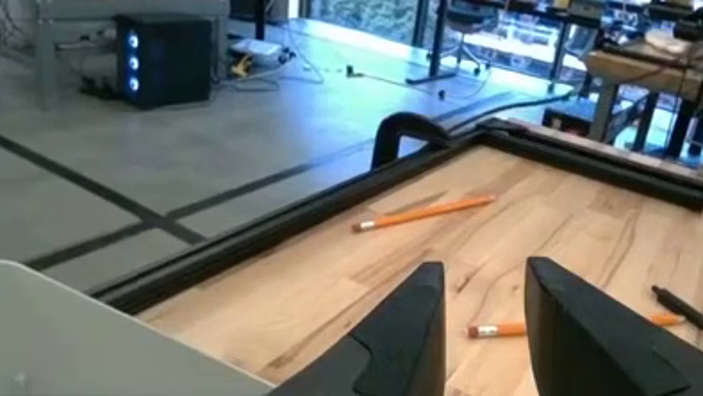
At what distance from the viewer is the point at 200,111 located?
11.014ft

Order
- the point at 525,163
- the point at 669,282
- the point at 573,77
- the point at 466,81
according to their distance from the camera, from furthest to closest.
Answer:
the point at 466,81, the point at 573,77, the point at 525,163, the point at 669,282

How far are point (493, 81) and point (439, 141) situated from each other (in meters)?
3.791

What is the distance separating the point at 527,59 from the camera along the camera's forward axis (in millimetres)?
4094

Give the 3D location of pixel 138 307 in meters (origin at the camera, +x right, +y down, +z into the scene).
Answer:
(-0.136, 0.071, 0.397)

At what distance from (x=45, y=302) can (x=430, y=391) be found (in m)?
0.252

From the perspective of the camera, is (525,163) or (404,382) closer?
(404,382)

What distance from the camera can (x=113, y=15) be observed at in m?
3.106

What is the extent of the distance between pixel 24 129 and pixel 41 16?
1.837 feet

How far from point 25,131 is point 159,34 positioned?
80.5 centimetres

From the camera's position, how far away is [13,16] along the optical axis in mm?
3324

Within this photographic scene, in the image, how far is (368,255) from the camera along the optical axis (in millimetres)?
489

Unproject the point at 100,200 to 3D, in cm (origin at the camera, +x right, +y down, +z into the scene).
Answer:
(-92.0, 0.8, 229.3)

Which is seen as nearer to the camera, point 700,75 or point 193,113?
point 700,75

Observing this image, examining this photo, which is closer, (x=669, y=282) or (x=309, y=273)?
(x=309, y=273)

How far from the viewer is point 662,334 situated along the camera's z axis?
7.0 centimetres

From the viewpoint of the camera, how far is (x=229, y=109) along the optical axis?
135.55 inches

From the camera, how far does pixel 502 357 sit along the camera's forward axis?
381 mm

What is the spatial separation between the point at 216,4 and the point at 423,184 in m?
3.186

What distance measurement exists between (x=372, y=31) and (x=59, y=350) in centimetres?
471.0

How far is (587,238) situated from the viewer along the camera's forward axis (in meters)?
0.562

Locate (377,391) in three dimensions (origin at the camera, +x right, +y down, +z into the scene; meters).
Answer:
(0.003, 0.020, 0.061)

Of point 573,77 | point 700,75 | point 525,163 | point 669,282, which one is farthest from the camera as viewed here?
point 573,77
